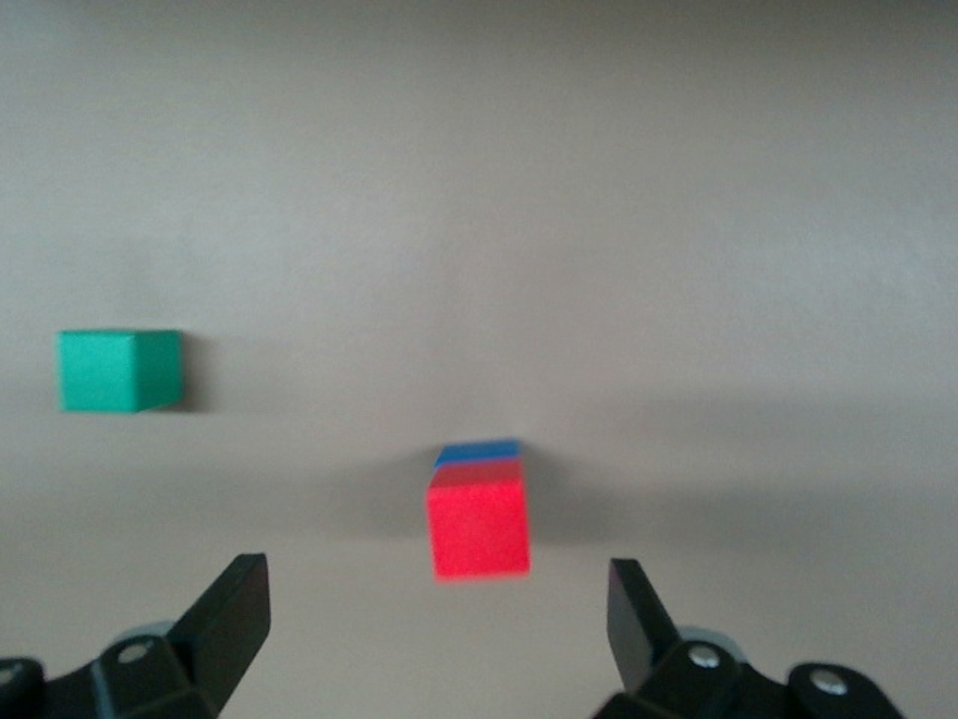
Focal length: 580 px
> How far is the red block seen at x=473, y=498 from the end of the gripper fingers?
12.8 centimeters
> How far ahead of your fingertips is the blue block seen at x=497, y=448, counting only the way the gripper faces?
19.9 centimeters
> Operator question: is the blue block seen at x=497, y=448 to the gripper's left in this view?
No
